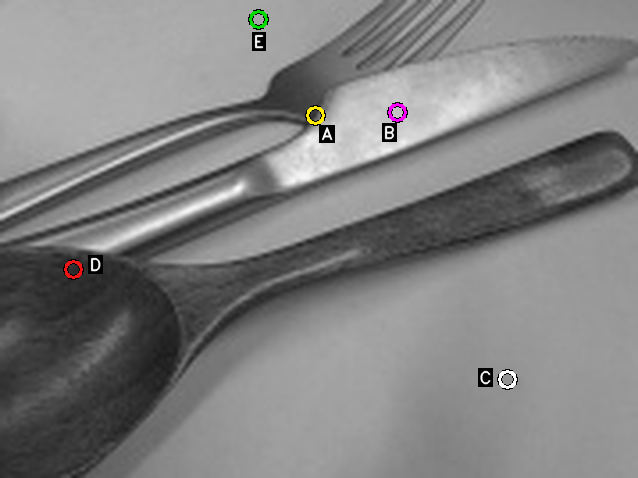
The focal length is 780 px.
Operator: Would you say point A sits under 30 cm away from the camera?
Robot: Yep.
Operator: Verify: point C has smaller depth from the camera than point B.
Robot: Yep.
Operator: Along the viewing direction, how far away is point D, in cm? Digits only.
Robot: 13.6
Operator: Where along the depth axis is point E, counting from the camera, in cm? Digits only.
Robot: 21.0
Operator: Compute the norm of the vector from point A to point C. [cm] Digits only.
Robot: 7.2
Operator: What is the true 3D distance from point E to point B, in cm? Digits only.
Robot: 5.2
